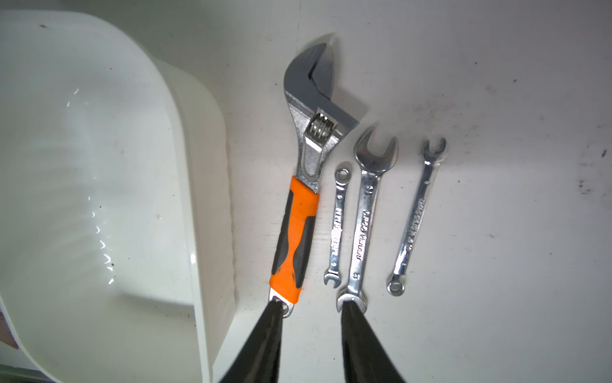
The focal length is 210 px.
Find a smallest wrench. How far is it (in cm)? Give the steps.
Pixel: (343, 173)
Edge pixels: (332, 280), (342, 166)
Apparent size = sqrt((342 - 332)^2 + (280 - 166)^2) = 114 px
Actual size ≈ 9.1 cm
Depth = focal length * actual size / apparent size = 210 * 9.1 / 114 = 16.8 cm
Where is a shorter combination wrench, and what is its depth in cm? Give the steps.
Pixel: (434, 158)
Edge pixels: (395, 295), (434, 152)
Apparent size = sqrt((434 - 395)^2 + (295 - 152)^2) = 148 px
Actual size ≈ 11.1 cm
Depth = focal length * actual size / apparent size = 210 * 11.1 / 148 = 15.8 cm
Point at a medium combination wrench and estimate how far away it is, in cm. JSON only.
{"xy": [375, 165], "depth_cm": 15.2}
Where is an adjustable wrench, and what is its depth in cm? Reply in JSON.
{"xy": [324, 124], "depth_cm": 14.1}
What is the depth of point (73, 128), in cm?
17.8
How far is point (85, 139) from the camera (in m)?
0.179
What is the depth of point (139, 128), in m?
0.169
